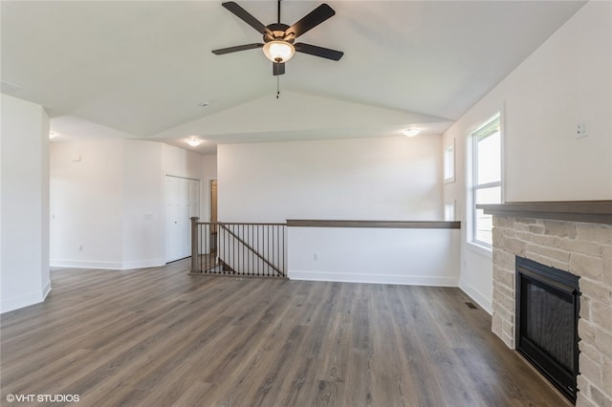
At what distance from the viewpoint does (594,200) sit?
6.05 ft

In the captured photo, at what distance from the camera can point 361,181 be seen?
18.9 ft

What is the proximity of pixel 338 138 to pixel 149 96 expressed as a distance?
347cm

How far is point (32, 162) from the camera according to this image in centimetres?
383

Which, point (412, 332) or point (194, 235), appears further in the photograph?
point (194, 235)

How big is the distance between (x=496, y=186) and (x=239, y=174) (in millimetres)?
4918

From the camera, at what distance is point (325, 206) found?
5.90 m

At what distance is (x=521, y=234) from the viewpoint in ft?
8.08

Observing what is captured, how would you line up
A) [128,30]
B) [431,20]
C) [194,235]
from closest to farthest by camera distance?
[431,20]
[128,30]
[194,235]

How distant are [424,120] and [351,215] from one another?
2282 millimetres

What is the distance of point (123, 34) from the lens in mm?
2928

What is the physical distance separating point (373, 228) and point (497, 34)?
3131 mm

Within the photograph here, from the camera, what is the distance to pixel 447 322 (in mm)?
3146

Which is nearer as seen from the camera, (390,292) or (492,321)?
(492,321)

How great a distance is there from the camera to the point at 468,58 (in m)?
2.84

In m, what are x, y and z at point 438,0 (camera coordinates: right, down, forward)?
(1.07, -1.64, 2.20)

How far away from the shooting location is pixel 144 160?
19.7 feet

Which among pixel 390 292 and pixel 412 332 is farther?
pixel 390 292

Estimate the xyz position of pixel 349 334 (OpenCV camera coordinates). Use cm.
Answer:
(46, 138, 285)

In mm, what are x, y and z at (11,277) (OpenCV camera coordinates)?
(-3892, 981, 3607)

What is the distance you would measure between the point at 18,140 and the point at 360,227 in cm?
515

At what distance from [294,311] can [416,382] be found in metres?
1.72

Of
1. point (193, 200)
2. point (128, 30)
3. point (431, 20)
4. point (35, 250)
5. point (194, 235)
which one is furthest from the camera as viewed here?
point (193, 200)
